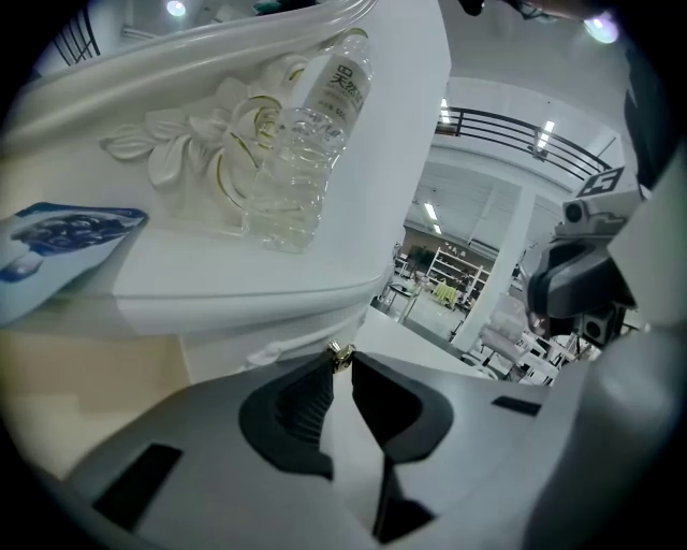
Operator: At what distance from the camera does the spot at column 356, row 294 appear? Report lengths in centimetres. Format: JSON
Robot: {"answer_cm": 11.2}
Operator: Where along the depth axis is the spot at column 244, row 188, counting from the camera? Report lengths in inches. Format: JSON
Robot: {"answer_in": 4.9}
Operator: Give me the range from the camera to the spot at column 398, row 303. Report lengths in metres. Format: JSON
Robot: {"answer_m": 2.320}
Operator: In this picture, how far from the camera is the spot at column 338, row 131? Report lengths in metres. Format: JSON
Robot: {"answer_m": 0.099}
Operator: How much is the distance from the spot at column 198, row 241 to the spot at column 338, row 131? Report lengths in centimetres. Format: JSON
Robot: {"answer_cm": 12.4}
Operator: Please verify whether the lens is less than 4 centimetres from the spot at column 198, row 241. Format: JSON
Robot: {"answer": false}
